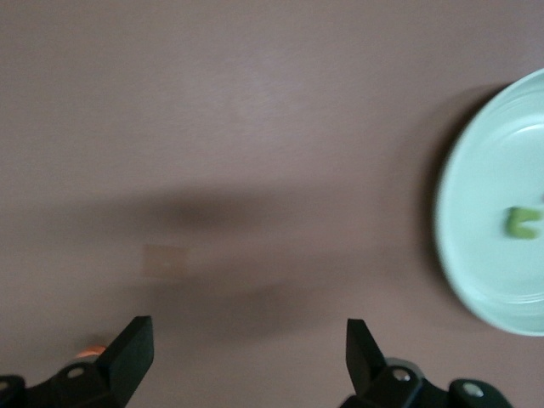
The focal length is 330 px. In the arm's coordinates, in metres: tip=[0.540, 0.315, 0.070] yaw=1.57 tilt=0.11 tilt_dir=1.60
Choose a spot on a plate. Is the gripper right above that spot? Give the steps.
Plate: at (494, 170)
Going straight down, the gripper lands at: (246, 275)
Gap right in the picture: about 0.188 m
Gap up in the picture: about 0.075 m
Picture right, in the arm's axes = (cos(yaw), sin(yaw)) = (cos(1.57), sin(1.57)) = (0.001, 1.000)
Picture up, in the arm's axes = (-sin(yaw), cos(yaw)) = (-1.000, 0.001)
Move = gap right * picture right + gap up * picture up = 0.188 * (0.001, 1.000) + 0.075 * (-1.000, 0.001) = (-0.075, 0.188) m
Target = tip + move = (0.540, 0.315) + (-0.075, 0.188) = (0.465, 0.503) m
Length of the move = sqrt((-0.075)^2 + 0.188^2) = 0.202 m
Lined up (within 0.02 m)? 0.202 >= 0.02, so no
